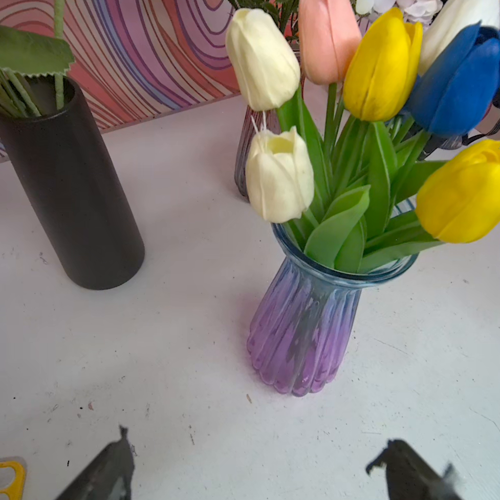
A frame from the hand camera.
Which one, the yellow tulip @ [468, 191] or the purple vase, is not the rightmost of the two?
1: the purple vase 2: the yellow tulip

1

Dragging the mouse pointer from the purple vase to the blue tulip @ [458, 84] in this image, which way would it move, right or left?
1: left 2: right

2

Suppose you list the objects from nearest to farthest relative to the camera. Is the blue tulip @ [458, 84] listed later than the purple vase?
1: no 2: yes

1

If you slide a sheet of paper up over the printed photo from its bottom edge, which of the yellow tulip @ [468, 191] or the purple vase gets hidden first?
1: the purple vase 2: the yellow tulip

1

If the gripper slid straight sideways into the blue tulip @ [458, 84], which side of the blue tulip @ [458, 84], as the camera sees it, would not take the hit, right or left?
1: right 2: left

1

Does the purple vase fail to be farther from the camera than the blue tulip @ [458, 84]?
1: no 2: yes

1

